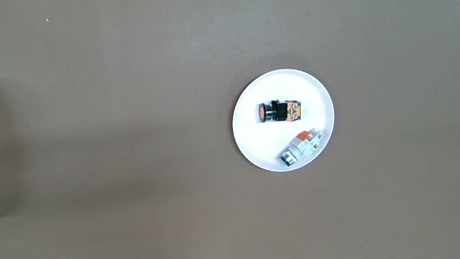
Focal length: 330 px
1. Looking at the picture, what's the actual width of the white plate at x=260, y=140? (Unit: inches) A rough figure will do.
7
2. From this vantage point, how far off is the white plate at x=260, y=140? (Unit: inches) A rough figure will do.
24
